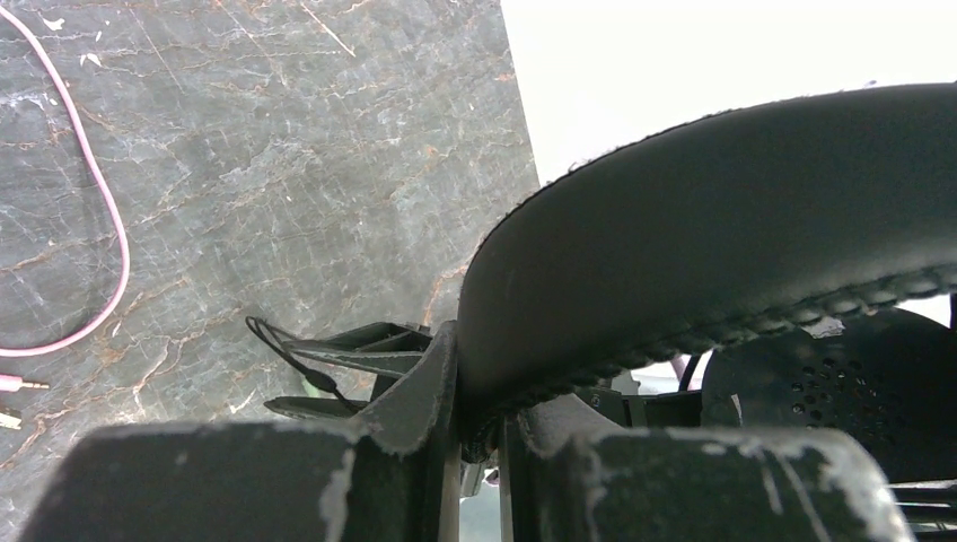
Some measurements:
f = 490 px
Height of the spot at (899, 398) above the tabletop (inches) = 16
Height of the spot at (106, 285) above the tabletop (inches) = 0
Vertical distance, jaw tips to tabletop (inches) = 11
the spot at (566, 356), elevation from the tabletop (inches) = 14
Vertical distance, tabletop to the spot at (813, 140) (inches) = 15
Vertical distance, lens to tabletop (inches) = 15
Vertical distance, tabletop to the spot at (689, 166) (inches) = 14
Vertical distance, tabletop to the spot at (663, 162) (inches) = 14
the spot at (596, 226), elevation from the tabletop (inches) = 14
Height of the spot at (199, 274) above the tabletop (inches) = 0
